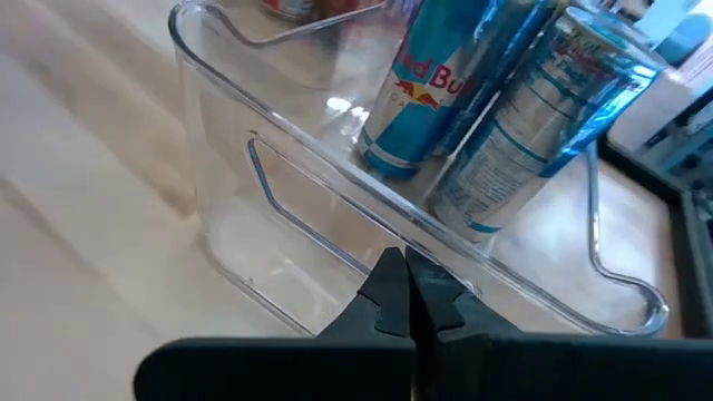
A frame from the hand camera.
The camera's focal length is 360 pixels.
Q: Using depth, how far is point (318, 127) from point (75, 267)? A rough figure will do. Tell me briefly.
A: Just about 0.17 m.
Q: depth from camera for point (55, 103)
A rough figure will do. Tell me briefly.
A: Estimated at 0.21 m.
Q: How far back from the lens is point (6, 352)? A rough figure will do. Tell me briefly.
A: About 0.13 m from the camera.
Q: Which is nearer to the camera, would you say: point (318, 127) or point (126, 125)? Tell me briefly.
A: Going with point (126, 125).
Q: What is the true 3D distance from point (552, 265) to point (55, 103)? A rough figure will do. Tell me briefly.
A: Around 0.34 m.
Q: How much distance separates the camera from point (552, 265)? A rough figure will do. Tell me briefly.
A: Approximately 0.27 m.
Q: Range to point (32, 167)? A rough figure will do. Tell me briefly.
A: 0.18 m.
